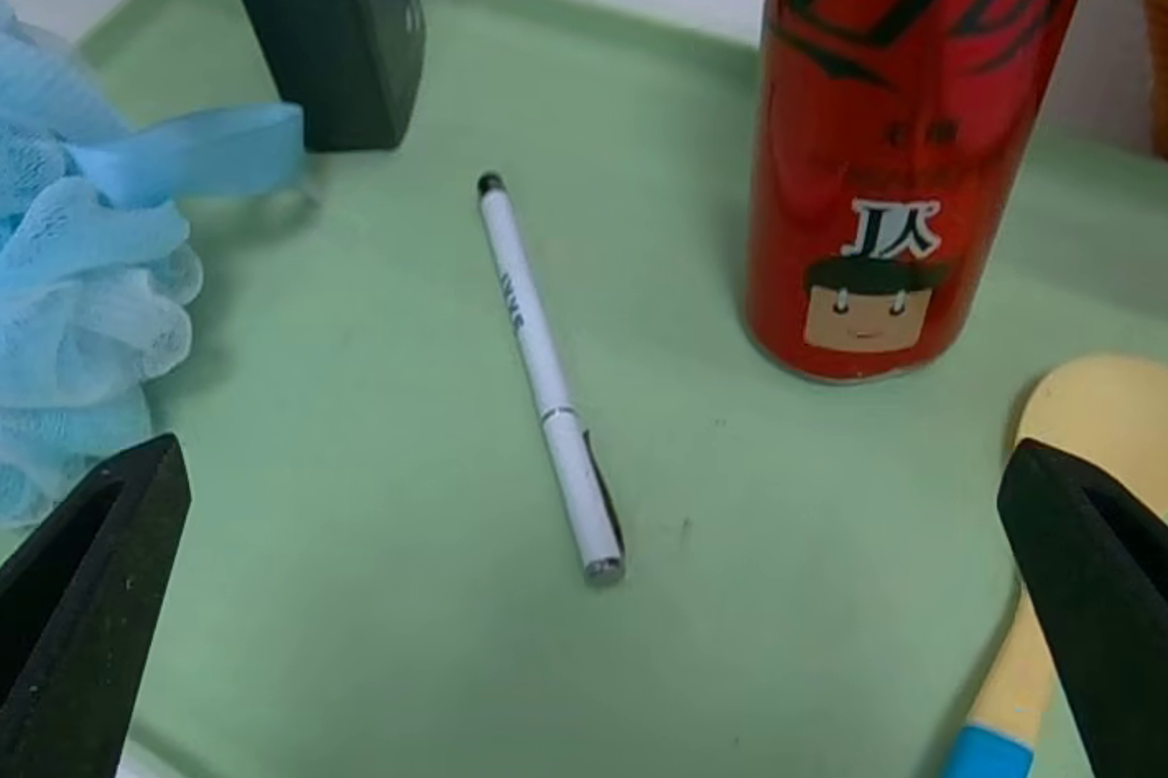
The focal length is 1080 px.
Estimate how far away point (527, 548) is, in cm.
26.3
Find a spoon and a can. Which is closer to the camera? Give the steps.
Spoon: pixel (1114, 410), depth ≈ 24.9 cm
Can: pixel (917, 7), depth ≈ 18.1 cm
Comparison: 18.1 < 24.9
Closer: can
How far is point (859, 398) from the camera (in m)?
0.273
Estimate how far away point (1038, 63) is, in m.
0.196
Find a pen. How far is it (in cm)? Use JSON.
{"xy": [588, 504], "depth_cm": 25.7}
